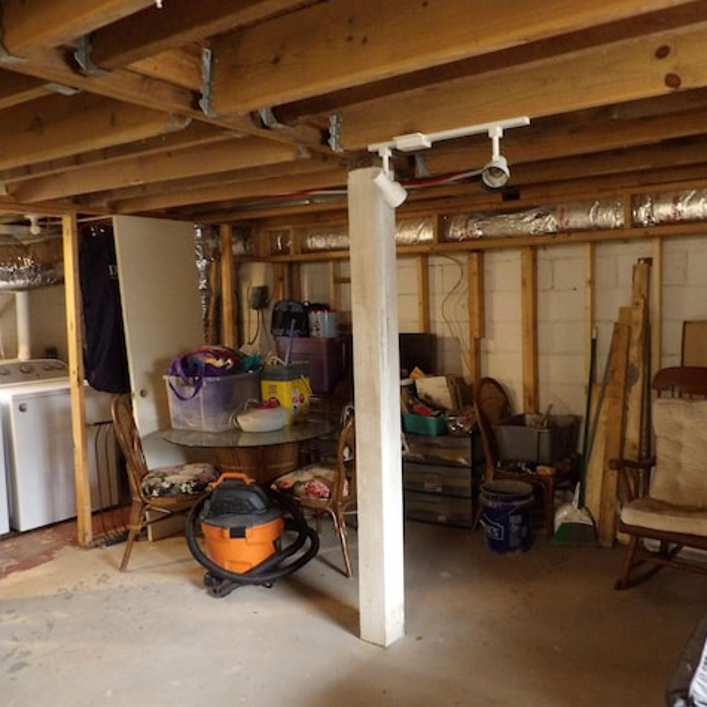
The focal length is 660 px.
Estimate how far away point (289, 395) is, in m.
3.81
